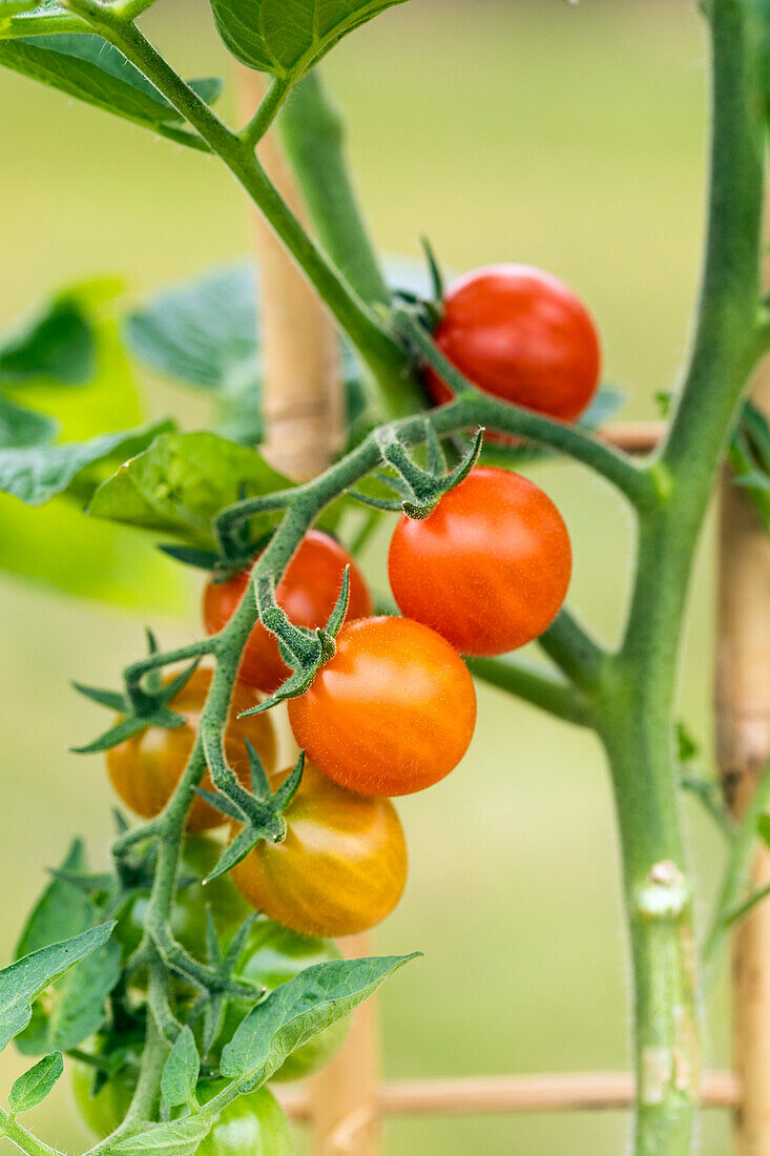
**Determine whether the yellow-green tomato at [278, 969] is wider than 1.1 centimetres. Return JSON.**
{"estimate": true}

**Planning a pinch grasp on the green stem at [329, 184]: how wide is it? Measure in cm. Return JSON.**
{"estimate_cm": 0.9}

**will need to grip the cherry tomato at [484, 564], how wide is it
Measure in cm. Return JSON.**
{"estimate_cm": 2.6}

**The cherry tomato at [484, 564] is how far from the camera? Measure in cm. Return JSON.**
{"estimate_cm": 26.4}

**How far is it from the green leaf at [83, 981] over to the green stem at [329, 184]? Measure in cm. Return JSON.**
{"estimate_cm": 16.2}

